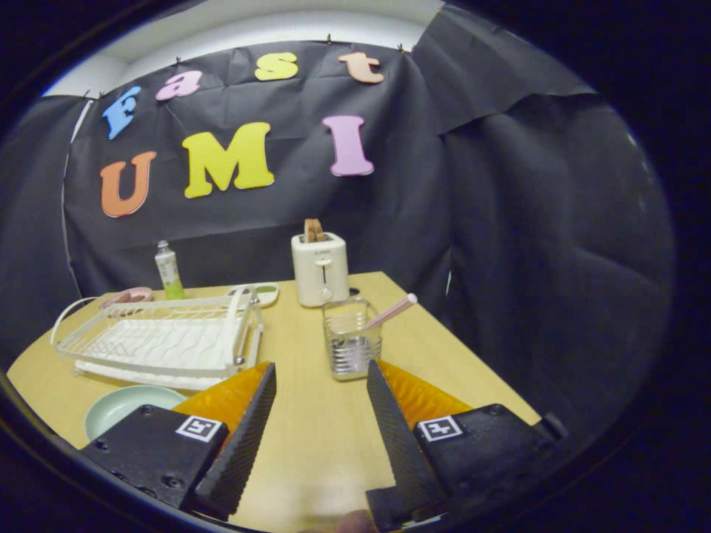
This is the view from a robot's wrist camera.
camera-to-spot at pixel x=193, y=159 distance: 63cm
the table at x=318, y=444 vs the basket at x=351, y=339 farther: the basket
sensor-to-spot at pixel x=324, y=419 distance: 22cm
